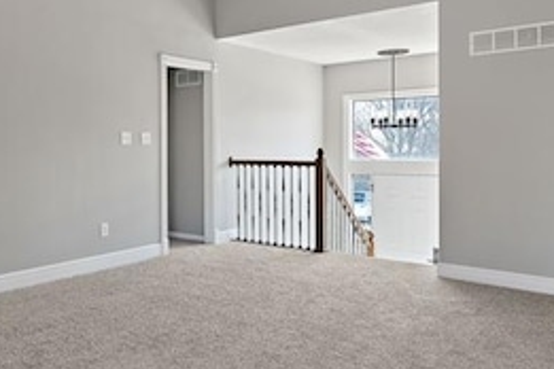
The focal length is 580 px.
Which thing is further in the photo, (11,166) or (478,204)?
(478,204)

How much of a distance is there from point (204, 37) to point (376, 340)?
4.20 m

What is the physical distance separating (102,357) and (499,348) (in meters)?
2.27

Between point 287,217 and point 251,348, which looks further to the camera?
point 287,217

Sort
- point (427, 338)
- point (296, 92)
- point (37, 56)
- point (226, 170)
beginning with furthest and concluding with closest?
1. point (296, 92)
2. point (226, 170)
3. point (37, 56)
4. point (427, 338)

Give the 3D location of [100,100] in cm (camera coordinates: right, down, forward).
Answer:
(-170, -80, 534)

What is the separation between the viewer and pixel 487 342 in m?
3.91

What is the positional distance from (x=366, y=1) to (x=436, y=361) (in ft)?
12.0

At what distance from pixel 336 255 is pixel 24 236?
10.7 ft

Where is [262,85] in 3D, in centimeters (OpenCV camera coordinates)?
(-26, -134, 796)

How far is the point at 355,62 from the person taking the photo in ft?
31.1

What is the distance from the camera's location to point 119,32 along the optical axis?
5.53 metres

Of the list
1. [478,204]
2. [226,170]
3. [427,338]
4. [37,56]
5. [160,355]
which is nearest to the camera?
[160,355]

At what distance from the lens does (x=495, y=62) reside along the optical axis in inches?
213

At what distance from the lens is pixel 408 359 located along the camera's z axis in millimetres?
3516

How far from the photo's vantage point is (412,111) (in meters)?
9.42

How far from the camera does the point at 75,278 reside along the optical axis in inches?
195

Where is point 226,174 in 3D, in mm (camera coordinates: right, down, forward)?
(-677, -126, 7227)

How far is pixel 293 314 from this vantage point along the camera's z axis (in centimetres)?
426

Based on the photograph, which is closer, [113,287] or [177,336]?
[177,336]

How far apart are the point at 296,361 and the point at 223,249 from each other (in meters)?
3.41

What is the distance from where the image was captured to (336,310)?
4.43m

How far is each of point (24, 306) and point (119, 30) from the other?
2.86 m
